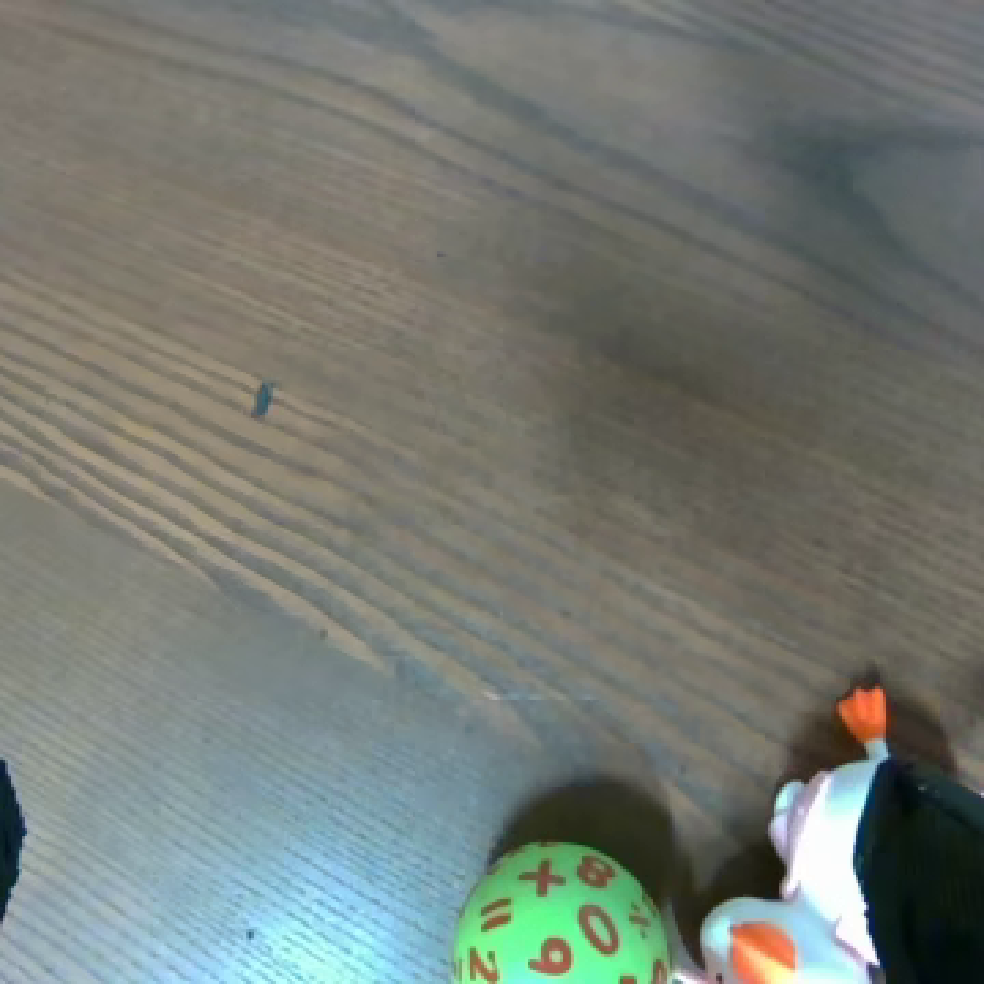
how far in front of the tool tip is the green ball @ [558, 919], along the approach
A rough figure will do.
~10 cm
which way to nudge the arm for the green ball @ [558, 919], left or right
right
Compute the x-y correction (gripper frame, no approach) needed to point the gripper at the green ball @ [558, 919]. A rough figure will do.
right: 4 cm; down: 15 cm
